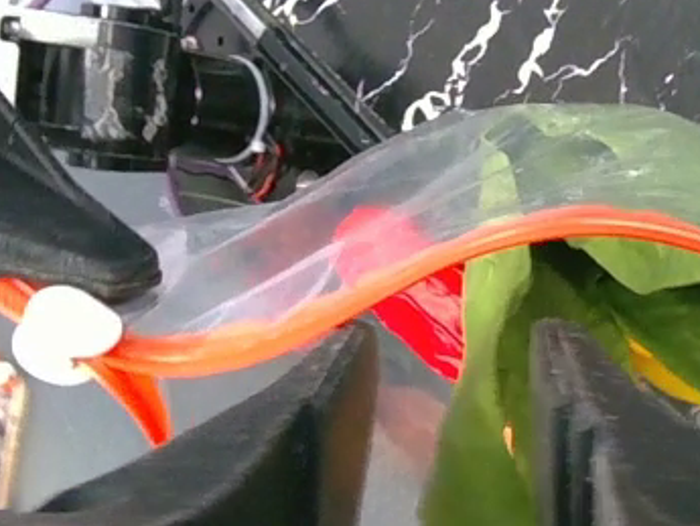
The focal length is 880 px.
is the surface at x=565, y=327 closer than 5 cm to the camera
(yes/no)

no

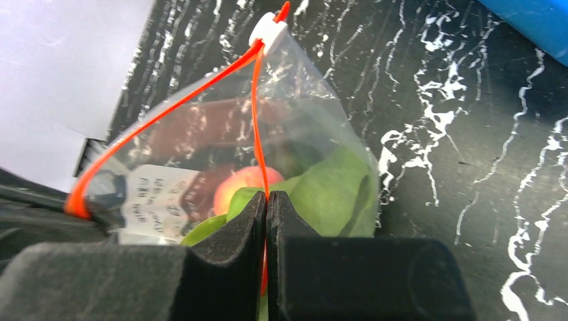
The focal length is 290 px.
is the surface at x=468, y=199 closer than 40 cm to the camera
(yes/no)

yes

